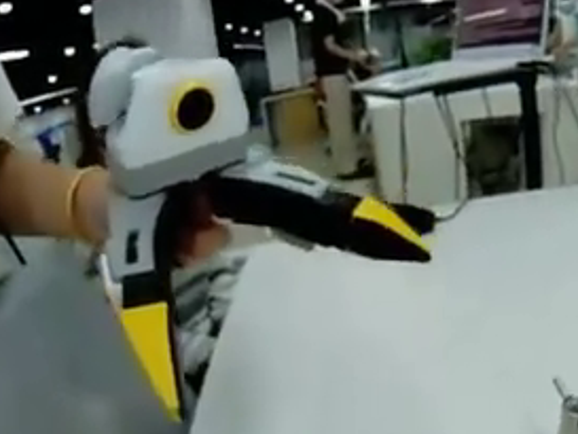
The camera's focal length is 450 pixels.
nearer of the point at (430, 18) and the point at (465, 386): the point at (465, 386)
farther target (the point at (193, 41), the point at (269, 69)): the point at (269, 69)
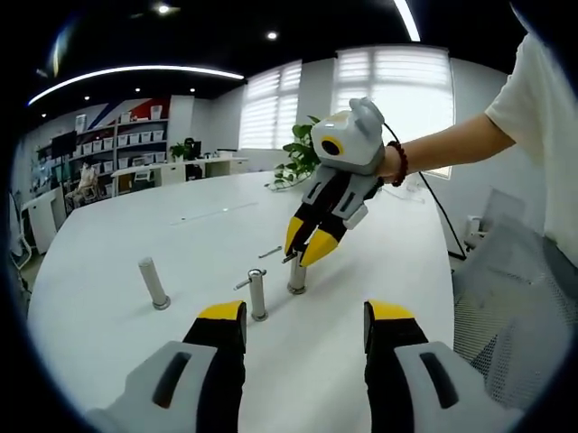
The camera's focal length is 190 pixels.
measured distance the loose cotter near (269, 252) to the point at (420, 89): 270 centimeters
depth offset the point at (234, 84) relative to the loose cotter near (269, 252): 351 centimeters
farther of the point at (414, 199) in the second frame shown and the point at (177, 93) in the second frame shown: the point at (177, 93) in the second frame shown
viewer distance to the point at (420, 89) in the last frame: 168 centimeters
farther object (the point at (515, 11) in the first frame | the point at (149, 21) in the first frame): the point at (149, 21) in the first frame
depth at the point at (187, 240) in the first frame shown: 27 centimeters
